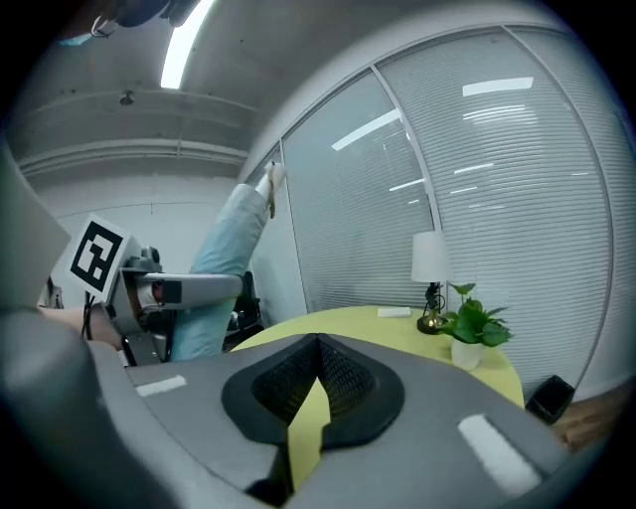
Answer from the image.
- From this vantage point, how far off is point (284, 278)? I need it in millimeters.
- It's roughly 1543 mm from the lens.
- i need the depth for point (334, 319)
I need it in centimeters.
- 76.3 cm from the camera.
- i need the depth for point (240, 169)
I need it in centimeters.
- Somewhere near 206.9 cm.
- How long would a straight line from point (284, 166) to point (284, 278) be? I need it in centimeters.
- roughly 114.4 cm
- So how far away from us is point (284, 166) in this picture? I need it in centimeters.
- 134.0 cm.
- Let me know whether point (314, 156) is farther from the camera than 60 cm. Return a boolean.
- true
